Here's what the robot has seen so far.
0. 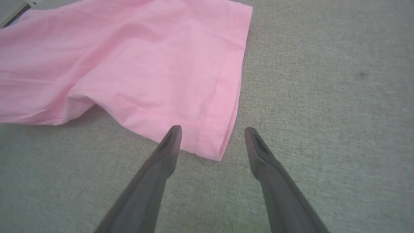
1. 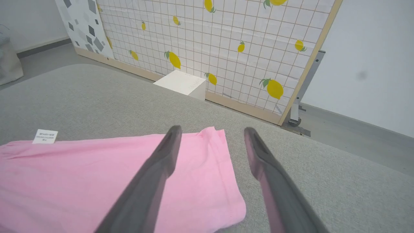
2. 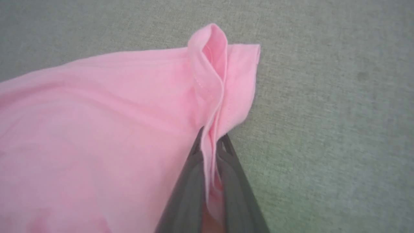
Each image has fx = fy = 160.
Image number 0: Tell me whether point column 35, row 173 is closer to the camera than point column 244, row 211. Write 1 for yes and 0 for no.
0
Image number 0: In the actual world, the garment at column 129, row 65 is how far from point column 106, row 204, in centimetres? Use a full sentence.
As the crow flies, the garment at column 129, row 65 to point column 106, row 204 is 12.4 cm.
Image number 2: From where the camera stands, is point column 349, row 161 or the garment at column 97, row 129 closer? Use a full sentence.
Between the garment at column 97, row 129 and point column 349, row 161, the nearer to the camera turns out to be point column 349, row 161.
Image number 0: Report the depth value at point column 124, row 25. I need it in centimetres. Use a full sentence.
The picture puts point column 124, row 25 at a depth of 15.3 cm.
